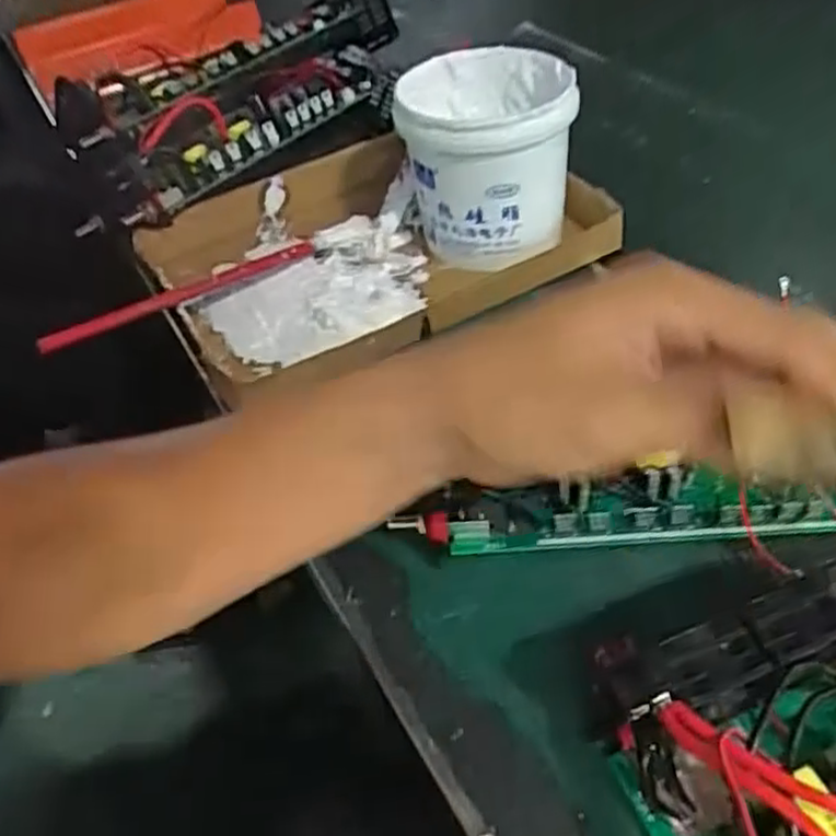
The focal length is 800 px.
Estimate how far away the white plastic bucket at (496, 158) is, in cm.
59.2
